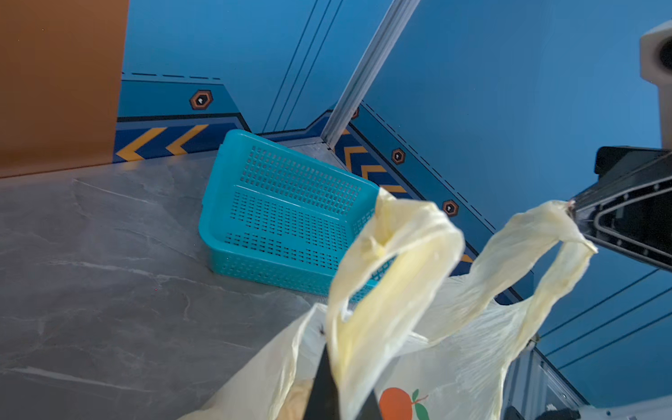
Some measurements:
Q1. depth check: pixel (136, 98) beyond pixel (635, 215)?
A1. yes

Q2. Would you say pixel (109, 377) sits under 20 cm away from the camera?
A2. no

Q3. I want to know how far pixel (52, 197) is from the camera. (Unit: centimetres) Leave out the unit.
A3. 43.9

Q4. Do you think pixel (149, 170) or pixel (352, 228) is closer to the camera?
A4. pixel (149, 170)

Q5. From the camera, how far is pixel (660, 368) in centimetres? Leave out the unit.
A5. 64.0

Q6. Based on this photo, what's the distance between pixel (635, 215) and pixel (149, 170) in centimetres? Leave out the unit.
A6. 63.4

